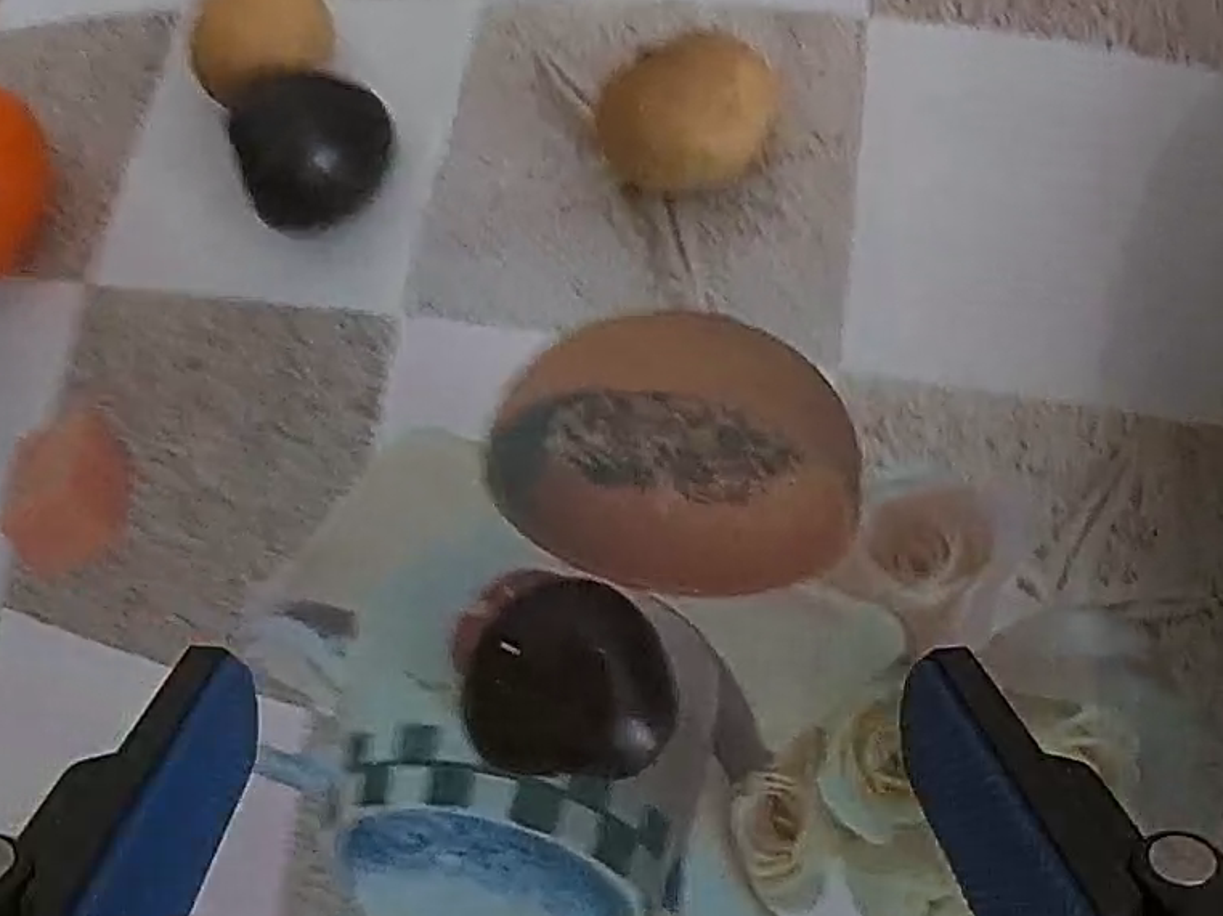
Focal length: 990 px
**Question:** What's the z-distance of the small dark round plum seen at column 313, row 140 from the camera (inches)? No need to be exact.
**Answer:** 6

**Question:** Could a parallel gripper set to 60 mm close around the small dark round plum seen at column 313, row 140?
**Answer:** yes

